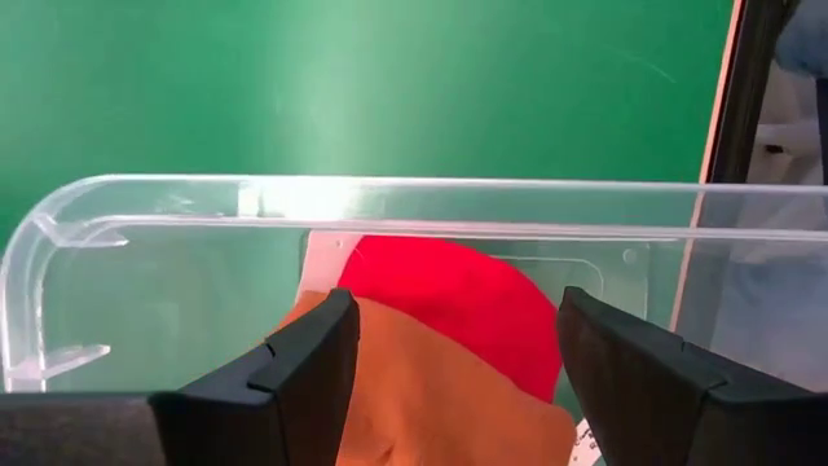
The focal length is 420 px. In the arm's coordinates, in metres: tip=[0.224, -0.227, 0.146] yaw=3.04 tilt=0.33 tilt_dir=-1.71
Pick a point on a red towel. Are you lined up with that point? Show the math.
Red towel: at (452, 298)
Going straight down, the gripper lands at: (436, 270)
Gap right in the picture ≈ 0.008 m
Gap up in the picture ≈ -0.014 m
Picture right, in the arm's axes = (cos(yaw), sin(yaw)) = (cos(3.04), sin(3.04)) = (-0.995, 0.101)
Picture up, in the arm's axes = (-sin(yaw), cos(yaw)) = (-0.101, -0.995)
Move = gap right × picture right + gap up × picture up = 0.008 × (-0.995, 0.101) + (-0.014) × (-0.101, -0.995) = (-0.007, 0.015) m
New position = tip + move = (0.224, -0.227) + (-0.007, 0.015) = (0.217, -0.212) m
Length of the move = √((-0.007)² + 0.015²) = 0.017 m
Lined up (within 0.02 m)? 0.017 < 0.02, so yes
